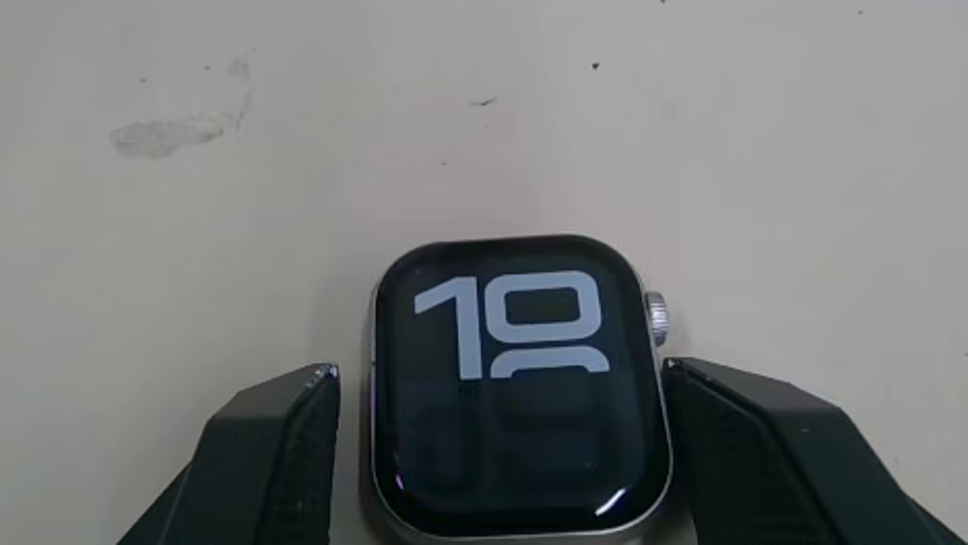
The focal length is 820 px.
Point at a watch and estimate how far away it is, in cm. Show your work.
Pixel: (517, 409)
Edges: (371, 401), (662, 390)
Size in the image = √((662 - 371)² + (401 - 390)²) = 291 px
Actual size ≈ 3.4 cm
Distance = focal length × actual size / size in the image = 820 × 3.4 / 291 = 9.6 cm
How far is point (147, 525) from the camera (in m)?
0.066
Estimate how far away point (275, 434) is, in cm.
7.5
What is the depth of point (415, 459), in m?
0.091
